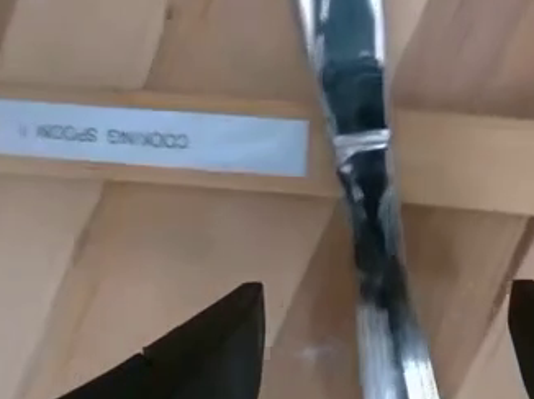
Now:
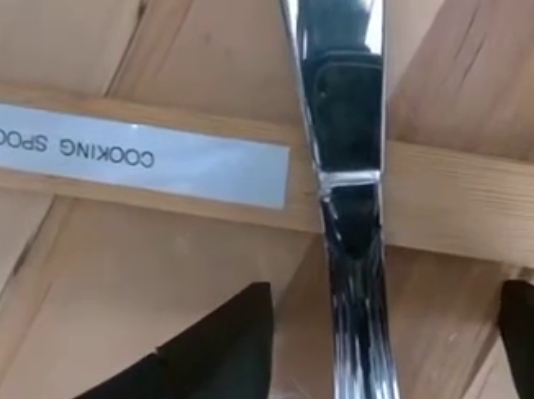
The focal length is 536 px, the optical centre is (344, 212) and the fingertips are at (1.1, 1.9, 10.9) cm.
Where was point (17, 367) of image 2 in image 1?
[83, 334]
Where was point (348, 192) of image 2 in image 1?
[361, 160]
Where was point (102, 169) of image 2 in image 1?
[145, 153]
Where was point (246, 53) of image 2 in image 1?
[263, 41]
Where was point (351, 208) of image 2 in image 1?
[366, 175]
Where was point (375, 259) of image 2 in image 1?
[392, 224]
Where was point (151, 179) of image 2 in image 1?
[187, 159]
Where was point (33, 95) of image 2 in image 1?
[83, 94]
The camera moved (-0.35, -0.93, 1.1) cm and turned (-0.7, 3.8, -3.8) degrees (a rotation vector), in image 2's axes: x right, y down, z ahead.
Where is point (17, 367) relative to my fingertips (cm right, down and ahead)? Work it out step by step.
Match in image 1: (83, 334)
Lens distortion: small
Without the rotation = (83, 334) rotated by (0.7, -3.8, 3.8) degrees = (31, 312)
Parallax in y = 312 - 367 = -55 px
Pixels from centre = 312 - 212 = 100 px
Depth = (focal length * move down - pixels from centre * move ahead) / parallax = (536 * (-0.93) - 100 * 1.1) / (-55) = (-498.48 - 110) / (-55) = -608.48 / (-55) = 11.1 cm
Right of the camera ≈ -6.9 cm
Down from the camera ≈ 3.3 cm
Offset = (right, down, depth) - fingertips = (-6.9, 3.3, 11.1) - (1.1, 1.9, 10.9) = (-8.0, 1.4, 0.2) cm
Between the fingers? no
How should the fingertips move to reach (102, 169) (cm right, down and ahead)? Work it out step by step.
Match in image 1: (145, 153)
Lens distortion: small
Without the rotation = (145, 153) rotated by (0.7, -3.8, 3.8) degrees = (108, 130)
Parallax in y = 130 - 169 = -39 px
Pixels from centre = 130 - 212 = -82 px
Depth = (focal length * move down - pixels from centre * move ahead) / parallax = (536 * (-0.93) - (-82) * 1.1) / (-39) = (-498.48 - (-90.2)) / (-39) = -408.28 / (-39) = 10.5 cm
Right of the camera = (x - centre x) * depth / focal length = (102 - 344) * 10.5 / 536 = -4.7 cm
Down from the camera = (y - centre y) * depth / focal length = (169 - 212) * 10.5 / 536 = -0.8 cm
Offset = (right, down, depth) - fingertips = (-4.7, -0.8, 10.5) - (1.1, 1.9, 10.9) = (-5.8, -2.7, -0.4) cm
Between the fingers? no
